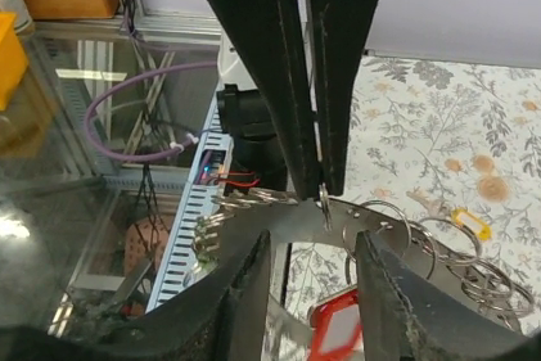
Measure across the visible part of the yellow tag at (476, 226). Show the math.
Actual size ≈ 4.8 cm
Edge pixels: (454, 210), (489, 236)
Size in pixels = √((489 − 454)² + (236 − 210)²) = 44 px
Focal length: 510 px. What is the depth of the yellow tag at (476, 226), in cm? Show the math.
Distance = focal length × actual size ÷ size in pixels = 510 × 4.8 ÷ 44 = 55.6 cm
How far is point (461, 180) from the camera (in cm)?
61.4
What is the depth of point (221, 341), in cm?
7.8
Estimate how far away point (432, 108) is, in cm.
69.6
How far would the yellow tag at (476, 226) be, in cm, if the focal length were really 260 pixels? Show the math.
Distance = focal length × actual size ÷ size in pixels = 260 × 4.8 ÷ 44 = 28.4 cm
